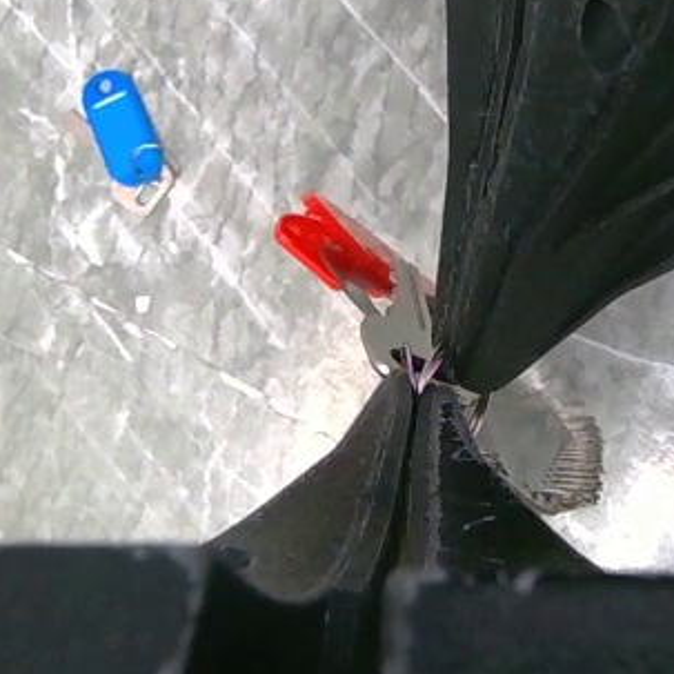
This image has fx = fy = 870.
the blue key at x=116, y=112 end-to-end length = 49 millimetres.
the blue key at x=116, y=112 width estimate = 22 millimetres.
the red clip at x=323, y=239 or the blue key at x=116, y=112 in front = The red clip.
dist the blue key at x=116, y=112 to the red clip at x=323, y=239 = 182 millimetres.
